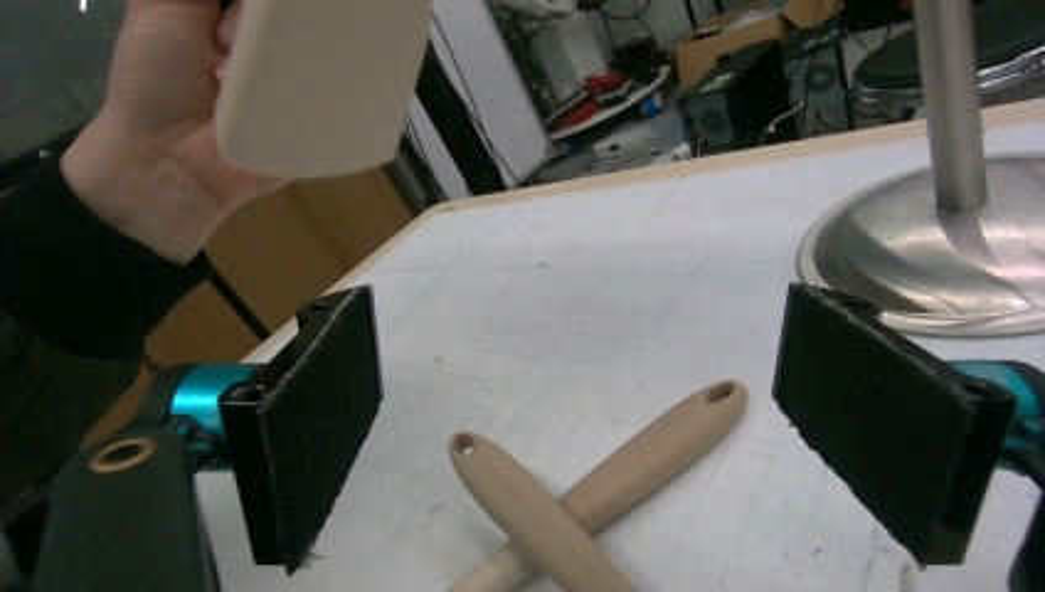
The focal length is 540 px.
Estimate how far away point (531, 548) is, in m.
0.20
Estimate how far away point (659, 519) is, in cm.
21.2
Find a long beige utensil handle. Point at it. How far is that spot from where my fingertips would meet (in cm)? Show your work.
Where the fingertips would meet: at (565, 325), depth ~ 11.2 cm
Long beige utensil handle: at (508, 494), depth ~ 21.1 cm
Ahead = object depth - fingertip depth = 21.1 - 11.2 = 9.9 cm
Right of the fingertips ~ -1.4 cm
Down from the fingertips ~ 7.2 cm
Straight-line distance = sqrt(ahead**2 + right**2 + down**2) = sqrt(9.9**2 + (-1.4)**2 + 7.2**2) = 12.3 cm
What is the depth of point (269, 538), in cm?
6.6
